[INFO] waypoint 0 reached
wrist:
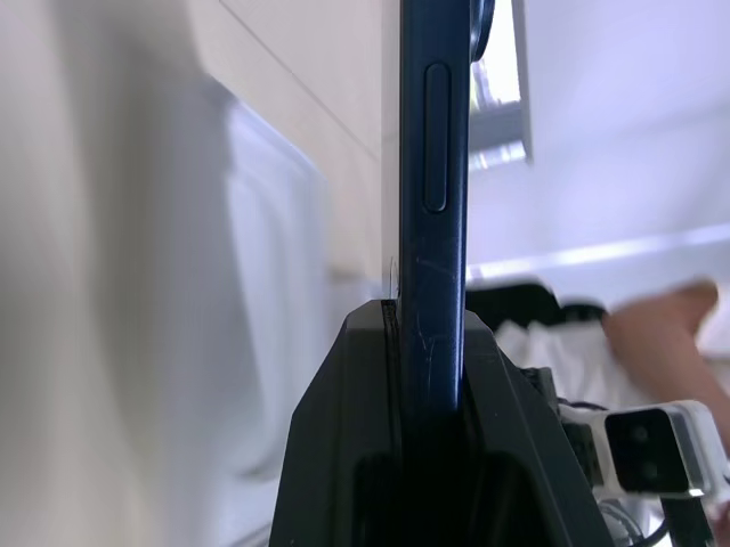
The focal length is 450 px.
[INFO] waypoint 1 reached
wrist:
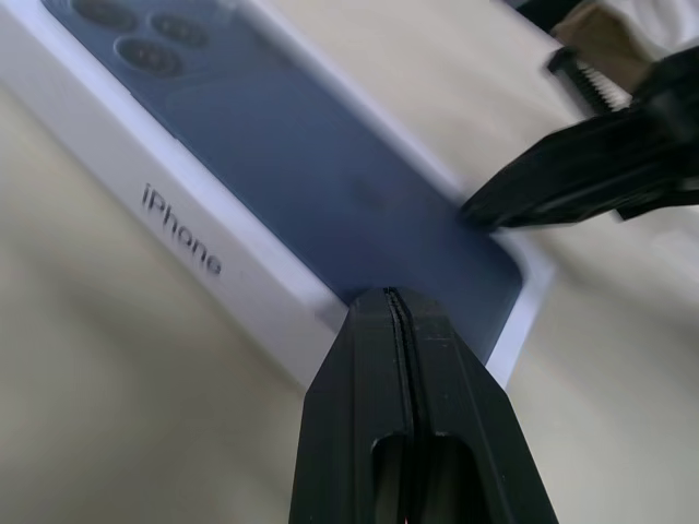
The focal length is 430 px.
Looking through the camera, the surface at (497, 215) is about 14.3 cm away.
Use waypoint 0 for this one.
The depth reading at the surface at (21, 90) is 10.7 cm.
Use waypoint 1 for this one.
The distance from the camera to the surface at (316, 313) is 9.9 cm.
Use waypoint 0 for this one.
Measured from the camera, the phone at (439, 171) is 6.3 cm away.
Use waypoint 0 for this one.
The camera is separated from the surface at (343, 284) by 29.0 cm.
